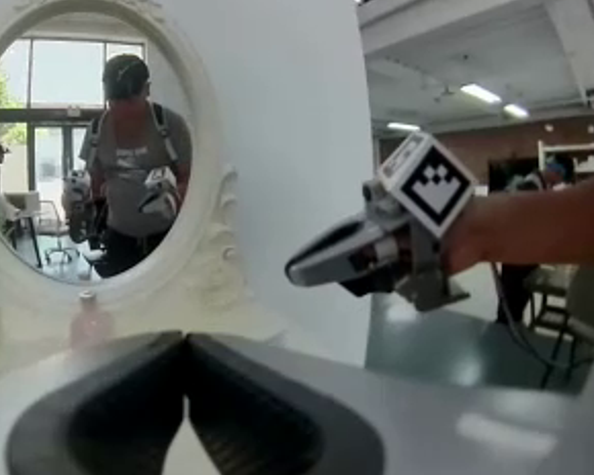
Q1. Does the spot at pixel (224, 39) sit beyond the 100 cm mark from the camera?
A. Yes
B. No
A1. B.

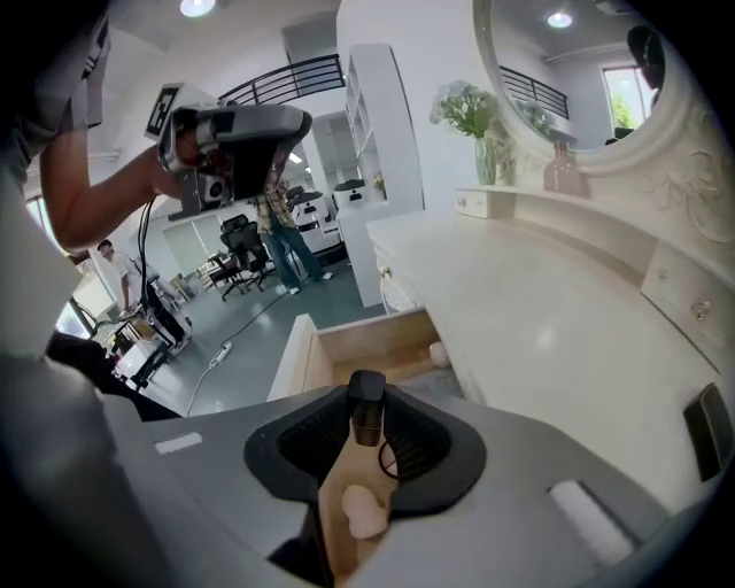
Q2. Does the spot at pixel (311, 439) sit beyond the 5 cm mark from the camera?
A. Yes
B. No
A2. A.

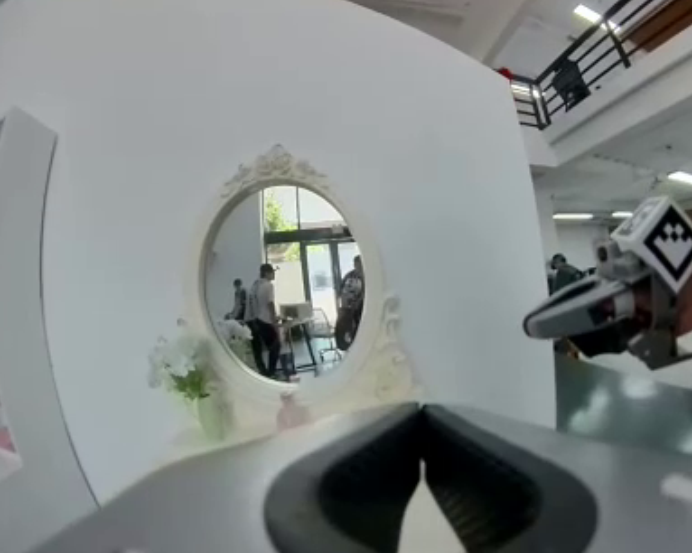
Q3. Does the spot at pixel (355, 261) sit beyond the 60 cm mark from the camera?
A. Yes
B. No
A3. A.

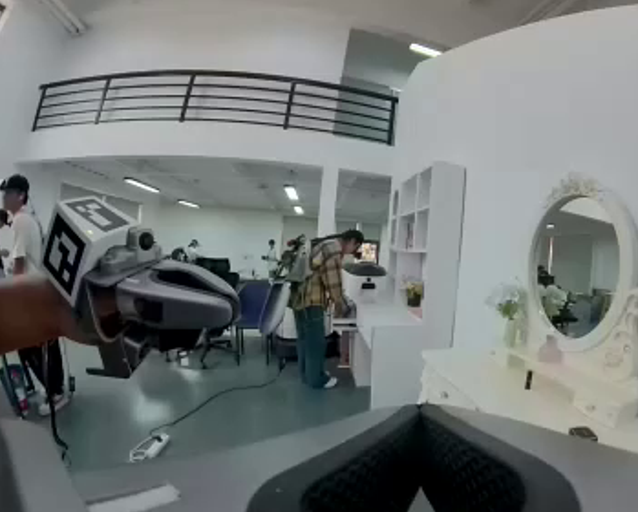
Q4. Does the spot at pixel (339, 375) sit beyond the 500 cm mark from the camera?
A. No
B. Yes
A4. A.

